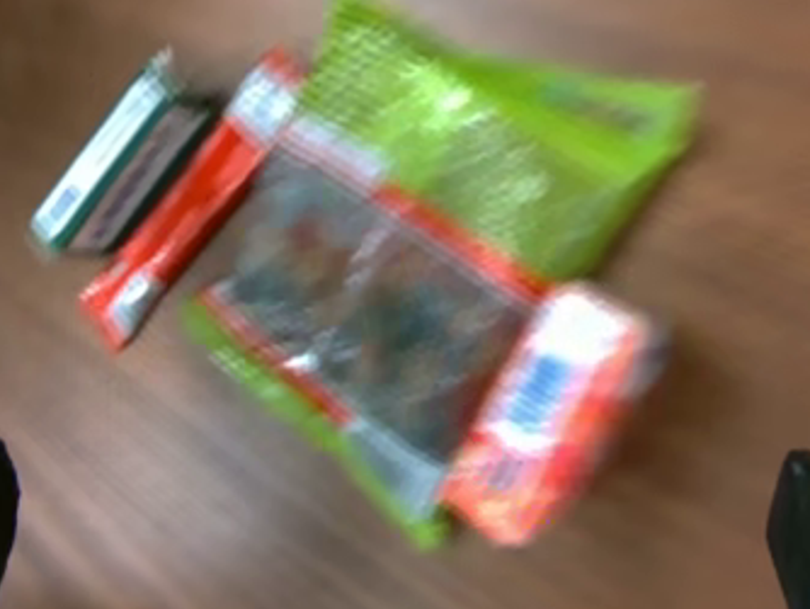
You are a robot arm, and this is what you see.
Q: lateral offset of the orange barcoded packet seen at <590, 353> from the end effector's fingertips.
To line the gripper up with the orange barcoded packet seen at <590, 353>, it needs to move 5.3 cm to the right.

How far must you still advance to be level with the orange barcoded packet seen at <590, 353>?
The approach-axis offset between the TCP and the orange barcoded packet seen at <590, 353> is 10.4 cm.

